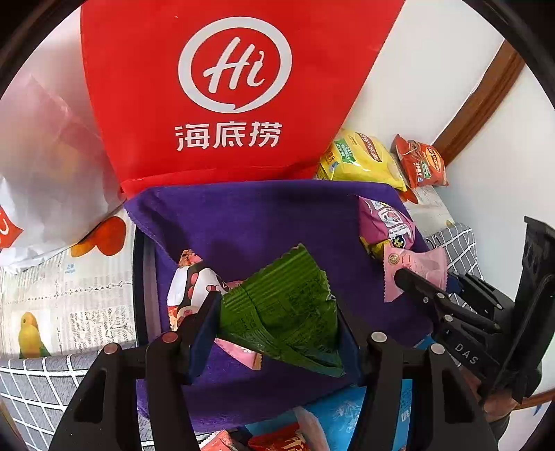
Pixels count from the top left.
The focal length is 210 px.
Camera distance of point (306, 407)? Write numbers in words.
Answer:
Thirteen centimetres
How far does point (445, 156) lie from the point of view of this shot? Write numbers in words.
Answer:
Forty-two centimetres
Distance from camera: which is greater, point (182, 139) or point (363, 98)?
Answer:
Point (363, 98)
